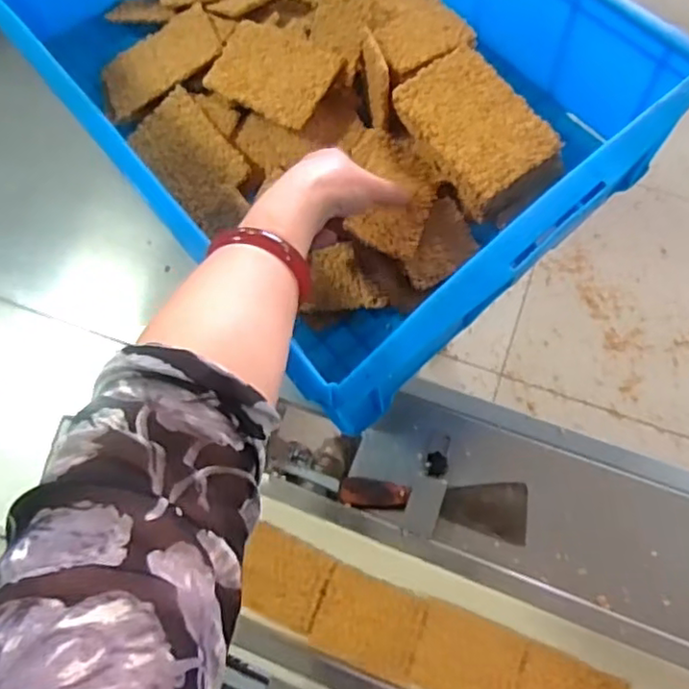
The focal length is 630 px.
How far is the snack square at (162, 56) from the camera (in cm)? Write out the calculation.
Endpoints: (106, 103), (214, 24)
Actual size ≈ 14.7 cm
Size in pixels = √((214 - 106)² + (103 - 24)²) = 134 px
Distance = focal length · actual size / size in pixels = 630 · 14.7 / 134 = 69.1 cm
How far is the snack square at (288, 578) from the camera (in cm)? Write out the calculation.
Endpoints: (243, 560), (323, 595)
Actual size ≈ 7.9 cm
Size in pixels = √((323 - 243)² + (595 - 560)²) = 87 px
Distance = focal length · actual size / size in pixels = 630 · 7.9 / 87 = 57.2 cm
